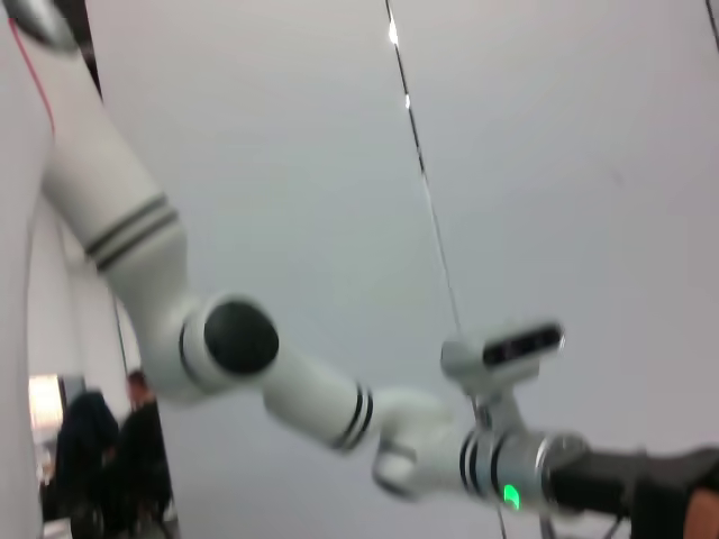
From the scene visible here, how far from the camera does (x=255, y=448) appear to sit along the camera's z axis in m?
0.850

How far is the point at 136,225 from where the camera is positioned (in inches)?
18.75

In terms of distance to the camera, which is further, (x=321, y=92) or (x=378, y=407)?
(x=321, y=92)

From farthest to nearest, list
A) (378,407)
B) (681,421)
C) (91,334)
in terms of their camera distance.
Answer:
(91,334) → (681,421) → (378,407)

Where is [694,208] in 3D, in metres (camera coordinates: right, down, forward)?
(0.416, -0.080, 0.872)

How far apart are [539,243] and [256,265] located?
14.35 inches

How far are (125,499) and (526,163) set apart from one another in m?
4.055

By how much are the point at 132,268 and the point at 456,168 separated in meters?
0.509

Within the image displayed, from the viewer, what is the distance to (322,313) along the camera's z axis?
0.869 meters

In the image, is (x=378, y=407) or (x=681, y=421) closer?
(x=378, y=407)

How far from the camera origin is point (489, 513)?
2.761ft

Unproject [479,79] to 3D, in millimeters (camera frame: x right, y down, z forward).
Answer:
(146, -252, 894)

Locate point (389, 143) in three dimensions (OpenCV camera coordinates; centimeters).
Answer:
(2.9, -16.8, 88.9)

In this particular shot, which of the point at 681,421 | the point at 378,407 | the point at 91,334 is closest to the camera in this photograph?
the point at 378,407

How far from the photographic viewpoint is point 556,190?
87.8cm

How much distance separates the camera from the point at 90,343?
5.061 m

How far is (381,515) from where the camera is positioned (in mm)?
839

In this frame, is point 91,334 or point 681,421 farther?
point 91,334

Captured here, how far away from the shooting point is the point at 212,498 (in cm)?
84.4

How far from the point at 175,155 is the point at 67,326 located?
4391 mm

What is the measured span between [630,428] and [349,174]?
0.476 metres

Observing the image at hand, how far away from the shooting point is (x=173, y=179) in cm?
88.8

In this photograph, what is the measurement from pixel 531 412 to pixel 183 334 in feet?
1.686
